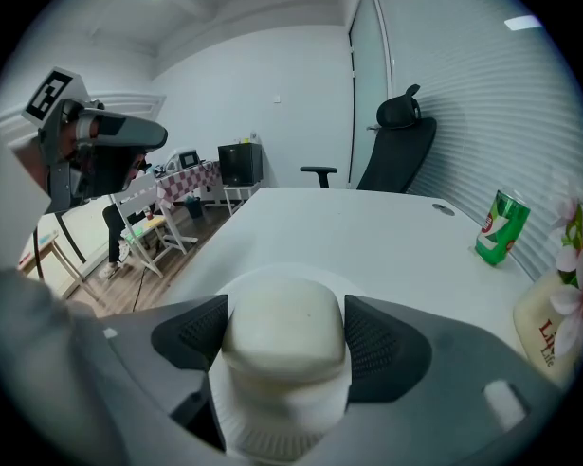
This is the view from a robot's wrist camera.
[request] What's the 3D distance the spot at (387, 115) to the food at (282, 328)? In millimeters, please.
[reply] My estimate is 890 mm.
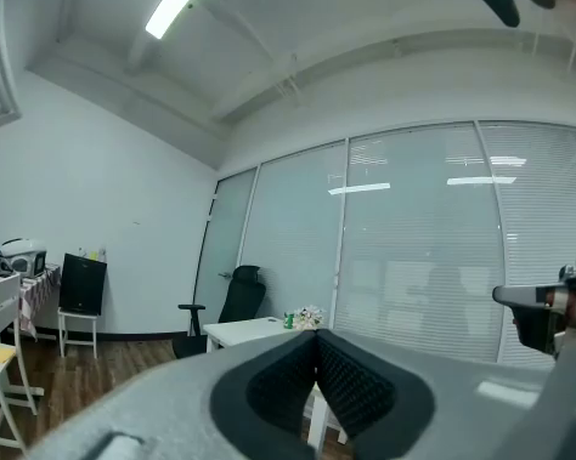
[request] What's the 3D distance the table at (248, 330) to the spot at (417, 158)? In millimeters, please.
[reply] My estimate is 1682 mm.
